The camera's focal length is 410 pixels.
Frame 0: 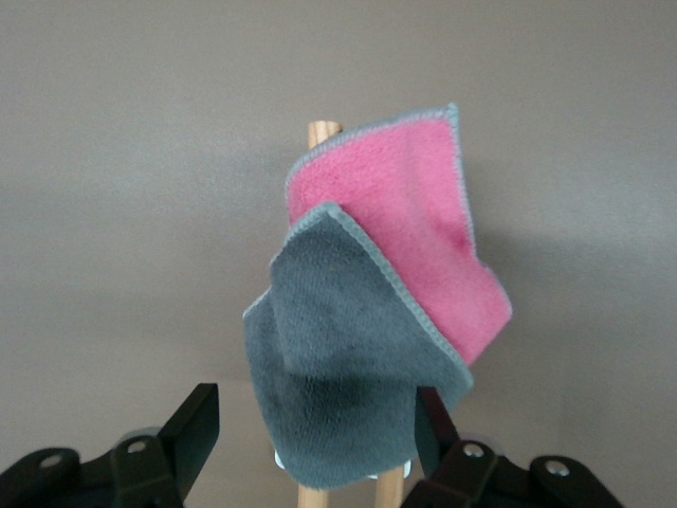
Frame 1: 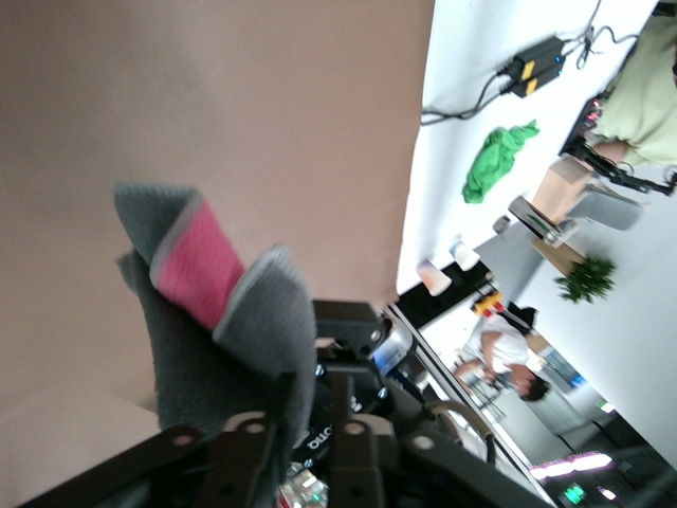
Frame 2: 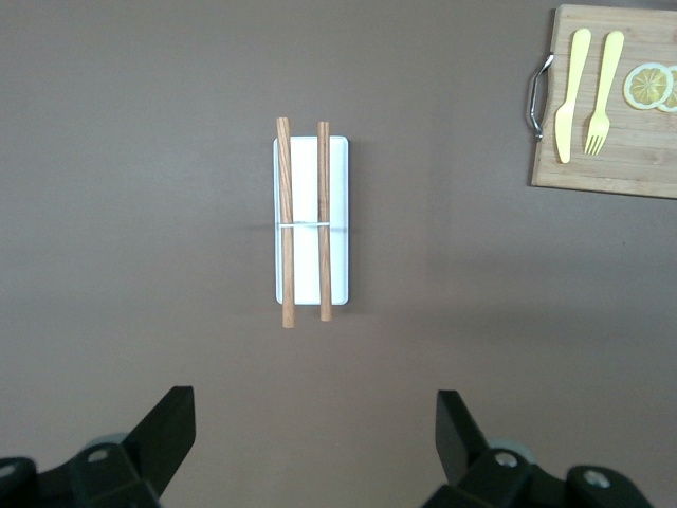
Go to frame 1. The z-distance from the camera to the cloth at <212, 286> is 169 millimeters.
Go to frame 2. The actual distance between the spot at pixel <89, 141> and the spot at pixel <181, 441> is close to 601 millimeters.
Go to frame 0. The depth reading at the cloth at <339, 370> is 177 millimeters.
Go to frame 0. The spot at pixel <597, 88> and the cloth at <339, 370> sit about 275 millimeters from each other.
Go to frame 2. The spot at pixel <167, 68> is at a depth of 581 millimeters.
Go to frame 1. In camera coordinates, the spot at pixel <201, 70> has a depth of 443 millimeters.
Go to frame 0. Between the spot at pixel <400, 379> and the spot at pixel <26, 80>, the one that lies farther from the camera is the spot at pixel <26, 80>.
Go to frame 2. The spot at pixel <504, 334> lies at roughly 604 millimeters from the camera.
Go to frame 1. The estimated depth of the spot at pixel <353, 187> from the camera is 749 millimeters.
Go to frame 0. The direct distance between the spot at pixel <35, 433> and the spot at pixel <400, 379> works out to 328 millimeters.
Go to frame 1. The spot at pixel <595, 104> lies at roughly 1072 millimeters from the camera.
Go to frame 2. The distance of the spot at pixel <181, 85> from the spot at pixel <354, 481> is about 649 millimeters.
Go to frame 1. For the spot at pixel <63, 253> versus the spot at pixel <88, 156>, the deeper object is the spot at pixel <63, 253>.
